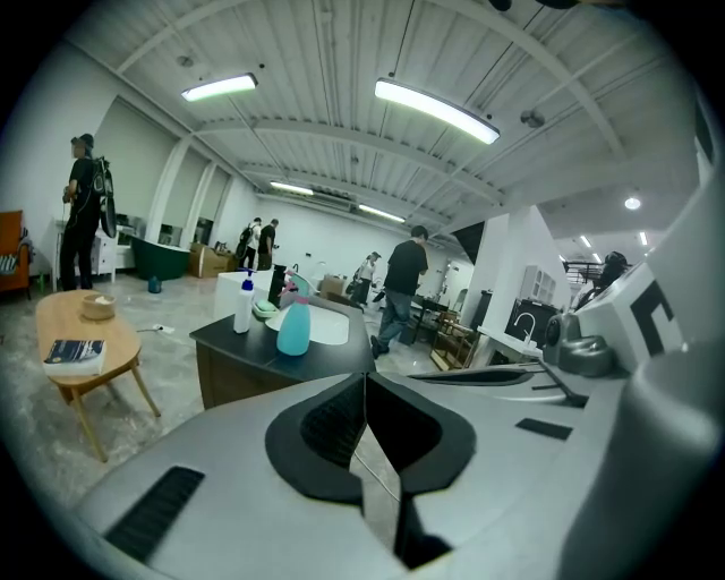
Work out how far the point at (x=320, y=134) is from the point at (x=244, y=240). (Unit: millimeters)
Roughly 2967 mm.
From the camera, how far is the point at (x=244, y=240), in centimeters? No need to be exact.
Roughly 350 cm.
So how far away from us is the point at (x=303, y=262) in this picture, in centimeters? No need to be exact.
Roughly 455 cm.
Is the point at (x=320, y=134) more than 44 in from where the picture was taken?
Yes.
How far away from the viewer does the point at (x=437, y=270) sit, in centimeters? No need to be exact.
Roughly 462 cm.
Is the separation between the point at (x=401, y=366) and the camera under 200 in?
Yes.
